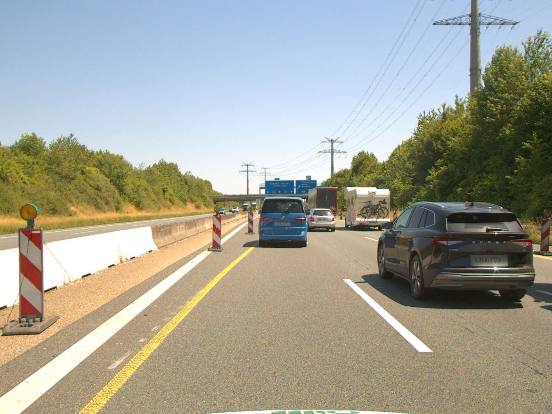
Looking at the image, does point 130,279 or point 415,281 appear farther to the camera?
point 130,279

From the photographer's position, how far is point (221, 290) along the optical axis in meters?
10.1

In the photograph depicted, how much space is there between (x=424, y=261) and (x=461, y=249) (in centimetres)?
106

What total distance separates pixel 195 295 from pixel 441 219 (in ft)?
14.1

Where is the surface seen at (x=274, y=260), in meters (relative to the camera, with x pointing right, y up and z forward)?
(-0.03, -1.44, 15.73)

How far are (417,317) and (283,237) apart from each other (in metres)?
12.9

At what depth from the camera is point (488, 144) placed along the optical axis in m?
47.7

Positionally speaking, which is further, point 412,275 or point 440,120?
point 440,120

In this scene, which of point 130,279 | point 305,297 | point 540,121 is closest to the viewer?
point 305,297

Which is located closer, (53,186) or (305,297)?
(305,297)

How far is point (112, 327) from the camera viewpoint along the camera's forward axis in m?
7.05

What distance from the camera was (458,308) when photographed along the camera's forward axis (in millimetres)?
8486

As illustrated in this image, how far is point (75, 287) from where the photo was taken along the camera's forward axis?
34.4 feet

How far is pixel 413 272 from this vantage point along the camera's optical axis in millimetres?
9715

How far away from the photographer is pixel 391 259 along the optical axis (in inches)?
446

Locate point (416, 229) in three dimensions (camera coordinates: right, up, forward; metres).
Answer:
(2.51, -0.39, 9.90)

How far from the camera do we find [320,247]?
21191 millimetres

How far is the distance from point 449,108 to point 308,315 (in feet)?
228

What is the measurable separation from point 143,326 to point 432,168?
5437cm

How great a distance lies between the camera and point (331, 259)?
52.6 feet

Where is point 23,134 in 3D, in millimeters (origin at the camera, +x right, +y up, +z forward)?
(-32678, 9009, 72839)

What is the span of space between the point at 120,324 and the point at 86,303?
1952mm

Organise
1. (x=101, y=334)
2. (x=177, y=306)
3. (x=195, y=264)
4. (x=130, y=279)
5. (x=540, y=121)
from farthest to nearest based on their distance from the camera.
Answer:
(x=540, y=121) → (x=195, y=264) → (x=130, y=279) → (x=177, y=306) → (x=101, y=334)
